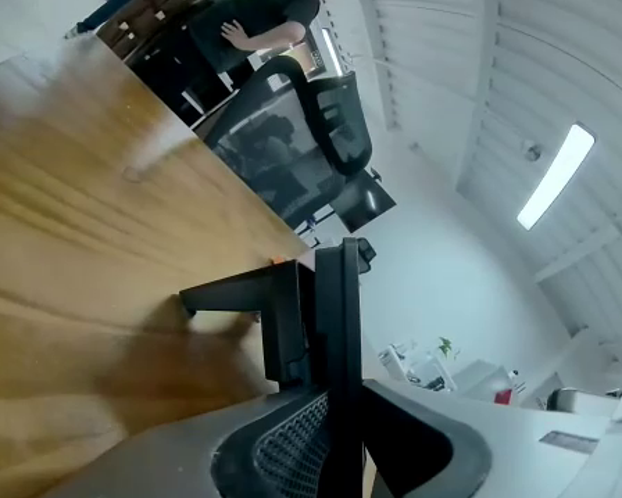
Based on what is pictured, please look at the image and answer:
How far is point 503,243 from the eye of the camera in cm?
192.0

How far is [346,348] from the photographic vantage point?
0.09 meters

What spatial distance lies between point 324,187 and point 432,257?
6.490ft

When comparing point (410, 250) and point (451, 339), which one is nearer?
point (451, 339)

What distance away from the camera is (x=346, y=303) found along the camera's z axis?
9.5cm

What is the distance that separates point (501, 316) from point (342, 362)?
262.4cm

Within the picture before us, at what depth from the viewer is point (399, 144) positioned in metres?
3.01

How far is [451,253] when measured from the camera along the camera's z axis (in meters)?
2.09

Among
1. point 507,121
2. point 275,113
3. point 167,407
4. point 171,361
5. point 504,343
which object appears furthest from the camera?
point 504,343

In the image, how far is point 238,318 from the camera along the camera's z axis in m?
0.18

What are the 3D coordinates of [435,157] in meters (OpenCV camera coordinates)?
(1.769, -1.381, 2.639)

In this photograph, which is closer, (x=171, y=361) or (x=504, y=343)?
(x=171, y=361)

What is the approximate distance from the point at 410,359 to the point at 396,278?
3.592ft

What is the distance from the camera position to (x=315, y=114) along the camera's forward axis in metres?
0.49

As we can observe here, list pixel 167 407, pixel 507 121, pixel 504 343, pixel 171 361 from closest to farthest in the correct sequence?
pixel 167 407
pixel 171 361
pixel 507 121
pixel 504 343

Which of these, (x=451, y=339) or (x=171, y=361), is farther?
(x=451, y=339)

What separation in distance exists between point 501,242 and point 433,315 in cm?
128.6

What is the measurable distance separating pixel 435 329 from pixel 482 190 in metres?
1.82

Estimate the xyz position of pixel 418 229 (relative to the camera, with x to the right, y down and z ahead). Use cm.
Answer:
(129.6, -25.4, 234.1)

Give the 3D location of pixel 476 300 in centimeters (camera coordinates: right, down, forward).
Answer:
(177.7, 53.1, 180.2)

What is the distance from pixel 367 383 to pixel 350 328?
0.101 ft

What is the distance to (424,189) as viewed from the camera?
2551 millimetres

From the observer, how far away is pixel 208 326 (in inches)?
5.61
